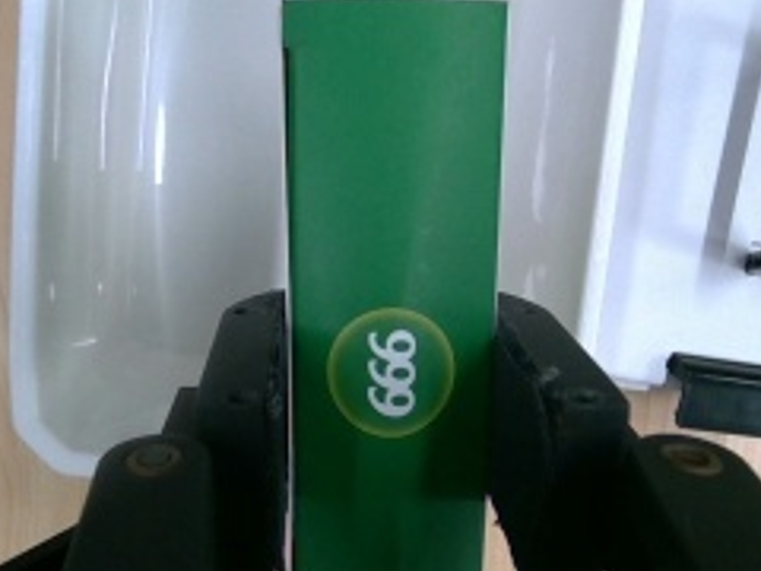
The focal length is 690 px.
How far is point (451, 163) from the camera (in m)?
0.085
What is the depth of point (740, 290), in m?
0.332
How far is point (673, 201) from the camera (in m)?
0.321
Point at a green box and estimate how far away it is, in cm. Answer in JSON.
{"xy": [394, 58], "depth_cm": 8.3}
